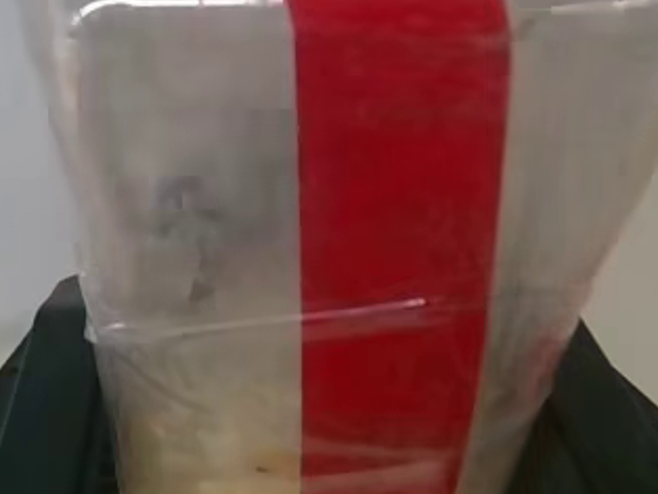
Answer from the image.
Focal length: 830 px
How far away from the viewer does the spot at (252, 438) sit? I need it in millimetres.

Somewhere near 63mm.

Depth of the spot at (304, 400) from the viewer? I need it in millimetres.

Depth: 61mm.

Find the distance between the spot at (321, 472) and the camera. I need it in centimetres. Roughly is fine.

Roughly 6cm.

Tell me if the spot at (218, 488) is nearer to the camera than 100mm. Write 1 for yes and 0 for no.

1

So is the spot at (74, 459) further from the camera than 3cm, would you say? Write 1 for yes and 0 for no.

1

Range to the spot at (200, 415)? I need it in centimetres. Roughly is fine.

Maybe 6cm.

